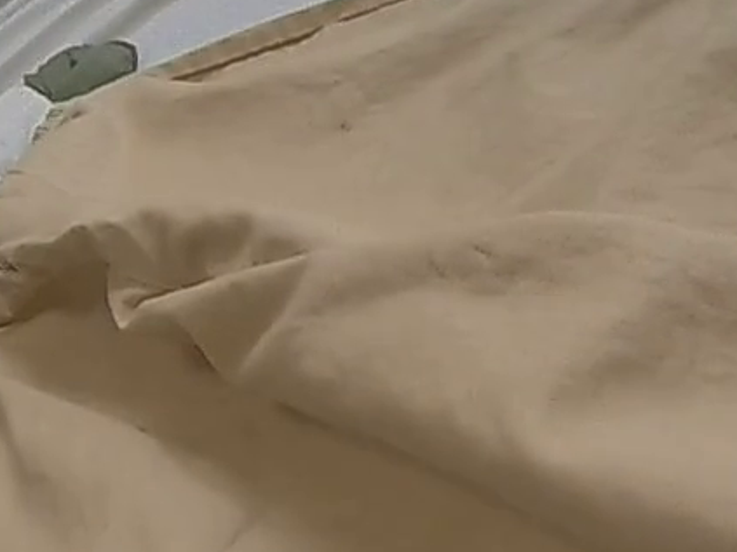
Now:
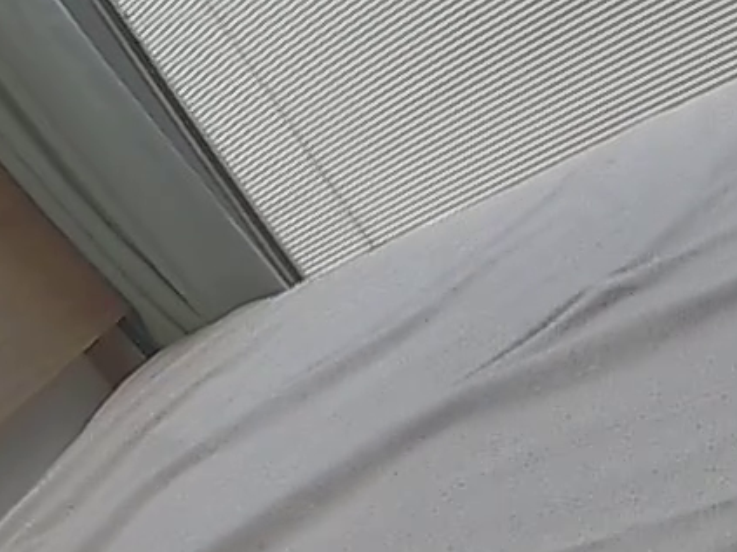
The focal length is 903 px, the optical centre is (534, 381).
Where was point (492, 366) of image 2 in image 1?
out of view
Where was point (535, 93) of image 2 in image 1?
out of view
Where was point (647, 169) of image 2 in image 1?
out of view
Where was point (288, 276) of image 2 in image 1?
out of view
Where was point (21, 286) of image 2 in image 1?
out of view
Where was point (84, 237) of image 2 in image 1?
out of view
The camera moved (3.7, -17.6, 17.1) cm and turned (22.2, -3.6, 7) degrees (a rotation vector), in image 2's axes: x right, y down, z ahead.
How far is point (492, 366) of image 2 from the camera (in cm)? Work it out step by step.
Same point in image 1: out of view, so can't triangulate
Depth by eye ≈ 54.9 cm
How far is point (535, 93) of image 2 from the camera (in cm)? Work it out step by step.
Same point in image 1: out of view, so can't triangulate
Depth by eye ≈ 108.0 cm
